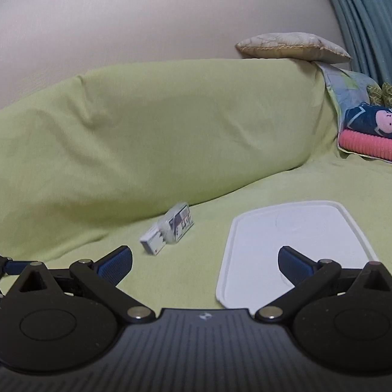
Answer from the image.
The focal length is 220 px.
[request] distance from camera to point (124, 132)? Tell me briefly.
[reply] Estimated at 21.7 inches.
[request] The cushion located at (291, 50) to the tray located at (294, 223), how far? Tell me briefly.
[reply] That's roughly 29.4 inches.
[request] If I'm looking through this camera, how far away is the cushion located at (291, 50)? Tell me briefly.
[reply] I'd estimate 27.9 inches.
